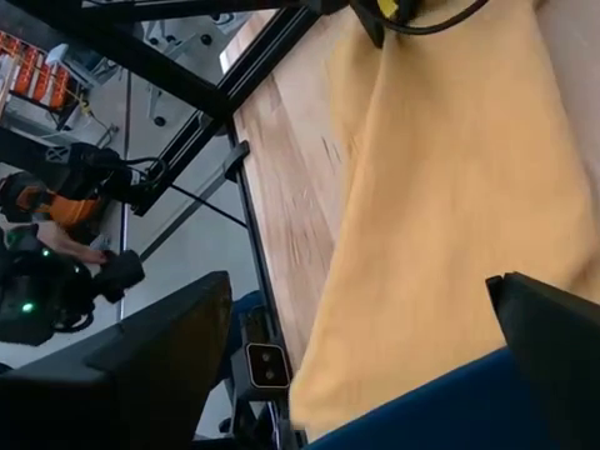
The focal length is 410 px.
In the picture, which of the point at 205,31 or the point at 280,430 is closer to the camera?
the point at 280,430

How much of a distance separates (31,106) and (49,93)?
0.590 ft

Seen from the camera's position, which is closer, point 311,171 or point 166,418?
point 166,418

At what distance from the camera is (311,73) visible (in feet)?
1.78

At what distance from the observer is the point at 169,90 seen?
617 mm

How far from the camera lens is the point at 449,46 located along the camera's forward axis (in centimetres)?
37.1

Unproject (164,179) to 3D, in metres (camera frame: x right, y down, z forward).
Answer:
(-0.243, -0.083, 0.750)

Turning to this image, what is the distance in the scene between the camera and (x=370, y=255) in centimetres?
36.3

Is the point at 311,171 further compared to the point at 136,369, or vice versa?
the point at 311,171

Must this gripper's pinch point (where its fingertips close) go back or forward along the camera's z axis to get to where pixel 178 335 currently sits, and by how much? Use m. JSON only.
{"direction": "back", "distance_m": 0.033}

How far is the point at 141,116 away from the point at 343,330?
3.36 m

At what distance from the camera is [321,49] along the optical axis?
1.779 ft

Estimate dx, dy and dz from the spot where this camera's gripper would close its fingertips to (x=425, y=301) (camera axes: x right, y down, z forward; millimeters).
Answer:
(82, 43, 208)

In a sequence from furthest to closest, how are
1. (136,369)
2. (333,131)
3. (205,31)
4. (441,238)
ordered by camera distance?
(205,31), (333,131), (441,238), (136,369)

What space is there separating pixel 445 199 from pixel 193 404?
0.959 ft

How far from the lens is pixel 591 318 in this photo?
2.82 inches

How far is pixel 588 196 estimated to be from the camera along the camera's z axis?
255 millimetres

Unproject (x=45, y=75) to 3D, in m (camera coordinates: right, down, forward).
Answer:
(-2.117, -1.249, 3.507)

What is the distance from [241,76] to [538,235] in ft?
1.71

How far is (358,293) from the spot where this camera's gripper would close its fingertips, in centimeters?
25.8

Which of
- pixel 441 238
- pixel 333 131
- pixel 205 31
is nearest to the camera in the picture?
pixel 441 238

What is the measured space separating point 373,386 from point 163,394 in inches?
11.29

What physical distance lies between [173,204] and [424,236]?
226.1 centimetres

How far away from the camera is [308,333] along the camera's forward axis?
40.7 centimetres

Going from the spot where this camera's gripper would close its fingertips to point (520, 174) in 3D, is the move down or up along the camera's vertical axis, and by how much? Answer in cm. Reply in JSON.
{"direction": "up", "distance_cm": 5.6}

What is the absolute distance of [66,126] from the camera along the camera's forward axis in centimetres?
370.1

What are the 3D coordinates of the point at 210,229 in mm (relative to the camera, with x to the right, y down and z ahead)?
(-438, 21, 2045)
